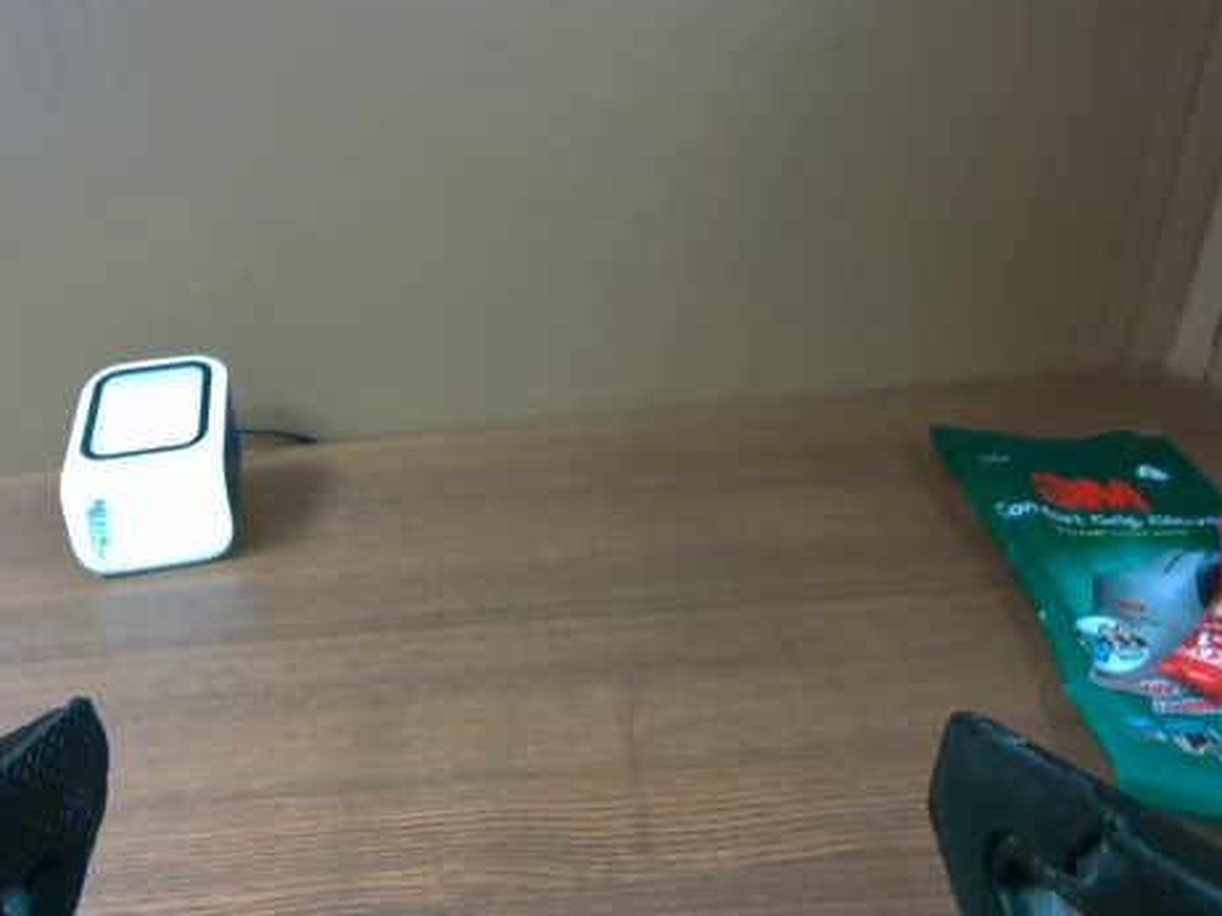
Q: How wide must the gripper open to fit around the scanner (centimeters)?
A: 9.5 centimetres.
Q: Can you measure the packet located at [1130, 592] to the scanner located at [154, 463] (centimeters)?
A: 50.3 centimetres.
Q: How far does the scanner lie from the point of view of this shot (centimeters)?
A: 48.2 centimetres.
